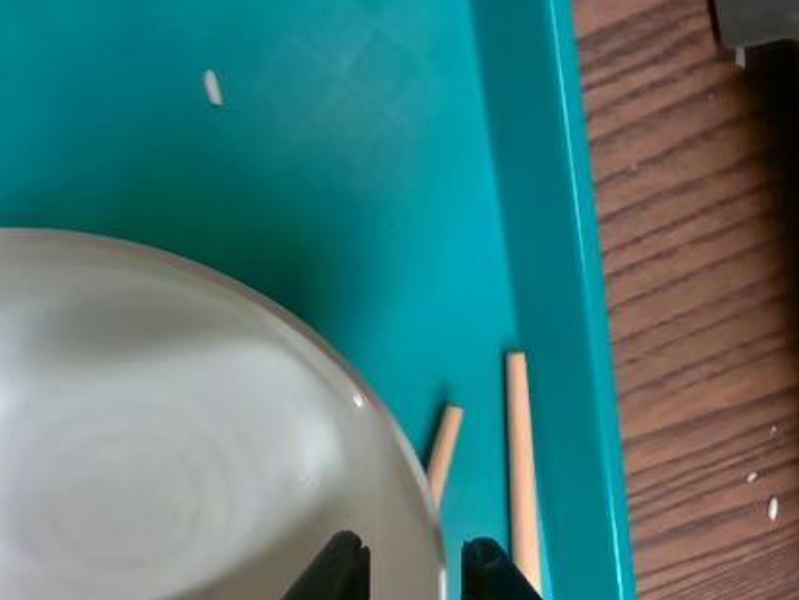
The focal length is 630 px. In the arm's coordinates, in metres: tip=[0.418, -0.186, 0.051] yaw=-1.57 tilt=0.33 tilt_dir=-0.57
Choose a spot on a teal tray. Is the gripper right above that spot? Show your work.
Teal tray: pixel (373, 186)
Where the gripper would land: (386, 491)
Gap right in the image ≈ 0.000 m
Gap up in the image ≈ 0.058 m
Image right, in the arm's axes = (cos(yaw), sin(yaw)) = (cos(-1.57), sin(-1.57)) = (0.001, -1.000)
Image up, in the arm's axes = (-sin(yaw), cos(yaw)) = (1.000, 0.001)
Move = gap right × image right + gap up × image up = 0.000 × (0.001, -1.000) + 0.058 × (1.000, 0.001) = (0.058, 0.000) m
Goal = tip + move = (0.418, -0.186) + (0.058, 0.000) = (0.476, -0.186) m
Length of the move = √(0.058² + 0.000²) = 0.058 m
Lined up (within 0.02 m)? 0.058 ≥ 0.02, so no
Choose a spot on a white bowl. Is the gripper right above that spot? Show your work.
White bowl: pixel (95, 444)
Where the gripper would land: (386, 491)
Gap right in the image ≈ -0.058 m
Gap up in the image ≈ 0.005 m
Image right, in the arm's axes = (cos(yaw), sin(yaw)) = (cos(-1.57), sin(-1.57)) = (0.001, -1.000)
Image up, in the arm's axes = (-sin(yaw), cos(yaw)) = (1.000, 0.001)
Move = gap right × image right + gap up × image up = -0.058 × (0.001, -1.000) + 0.005 × (1.000, 0.001) = (0.005, 0.058) m
Goal = tip + move = (0.418, -0.186) + (0.005, 0.058) = (0.423, -0.128) m
Length of the move = √(0.005² + 0.058²) = 0.058 m
Lined up (within 0.02 m)? 0.058 ≥ 0.02, so no
